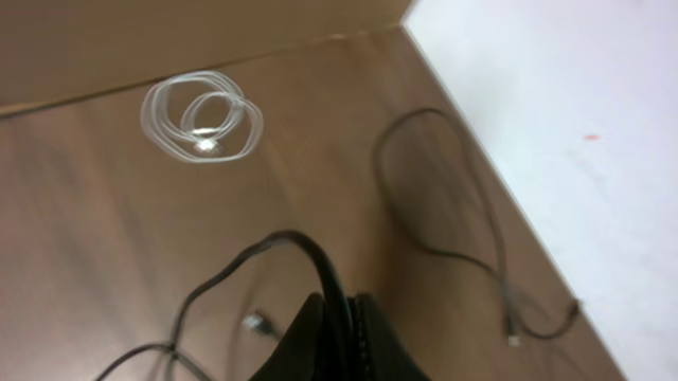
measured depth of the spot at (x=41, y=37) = 0.356 m.
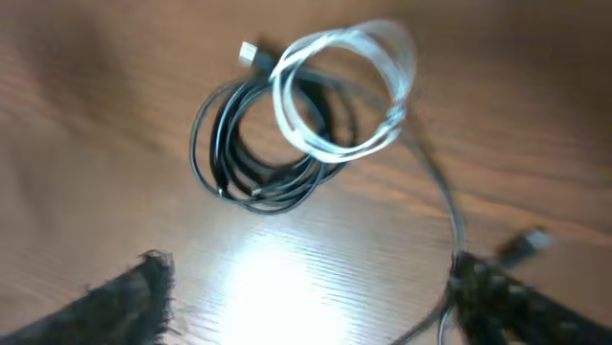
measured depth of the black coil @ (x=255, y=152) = 0.282 m.
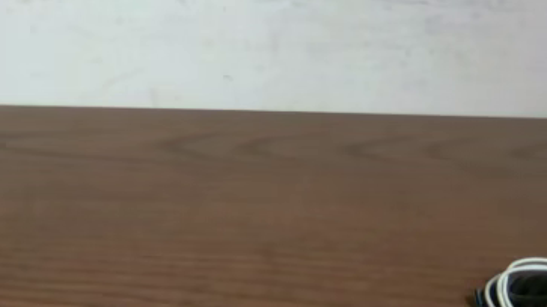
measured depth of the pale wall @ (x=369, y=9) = 0.580 m.
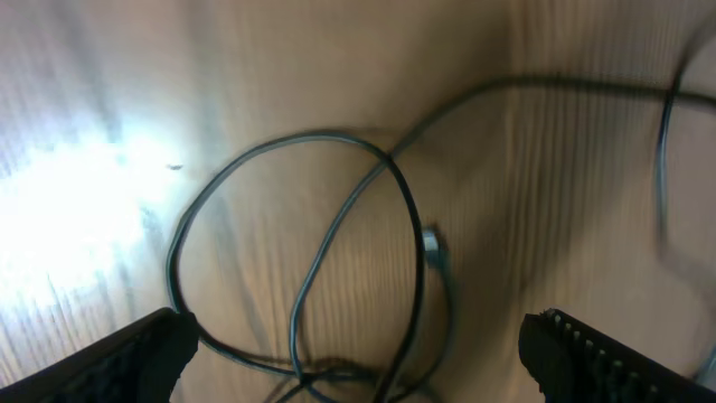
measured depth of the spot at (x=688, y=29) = 0.272 m.
